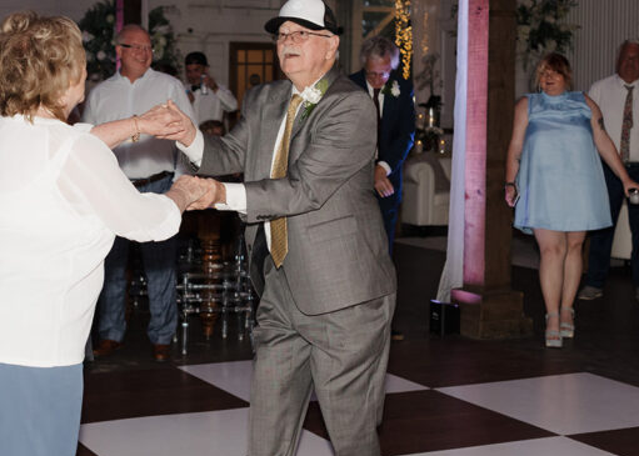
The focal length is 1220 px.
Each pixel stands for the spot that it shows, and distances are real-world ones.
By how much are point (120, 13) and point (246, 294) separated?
319cm

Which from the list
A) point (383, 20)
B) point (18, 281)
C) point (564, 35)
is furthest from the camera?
point (383, 20)

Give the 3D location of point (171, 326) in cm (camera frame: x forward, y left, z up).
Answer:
(591, 72, -48)

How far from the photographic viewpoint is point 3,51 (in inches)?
96.8

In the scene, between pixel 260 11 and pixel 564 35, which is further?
pixel 260 11

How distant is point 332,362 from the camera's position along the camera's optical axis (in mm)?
3257

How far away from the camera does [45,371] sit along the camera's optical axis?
8.16 feet

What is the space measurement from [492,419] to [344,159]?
2.00 metres

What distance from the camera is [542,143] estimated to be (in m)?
6.37

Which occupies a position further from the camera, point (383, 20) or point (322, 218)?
point (383, 20)

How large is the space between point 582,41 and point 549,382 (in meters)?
8.82

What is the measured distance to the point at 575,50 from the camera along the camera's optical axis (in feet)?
45.4

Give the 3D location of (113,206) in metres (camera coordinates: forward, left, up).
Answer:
(2.47, 0.42, 0.04)

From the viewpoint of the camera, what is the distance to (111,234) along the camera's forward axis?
256 cm

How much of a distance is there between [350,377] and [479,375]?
2480mm

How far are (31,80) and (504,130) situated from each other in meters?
4.43

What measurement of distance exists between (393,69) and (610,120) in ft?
9.56

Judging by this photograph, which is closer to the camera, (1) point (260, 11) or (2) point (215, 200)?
(2) point (215, 200)

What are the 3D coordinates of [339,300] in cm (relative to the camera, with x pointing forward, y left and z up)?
(319, -5, -19)

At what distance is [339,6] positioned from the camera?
57.9 ft

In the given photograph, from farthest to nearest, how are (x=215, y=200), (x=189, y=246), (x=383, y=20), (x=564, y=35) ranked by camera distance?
(x=383, y=20)
(x=564, y=35)
(x=189, y=246)
(x=215, y=200)

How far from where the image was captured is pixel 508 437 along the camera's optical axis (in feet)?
14.9

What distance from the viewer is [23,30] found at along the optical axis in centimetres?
246
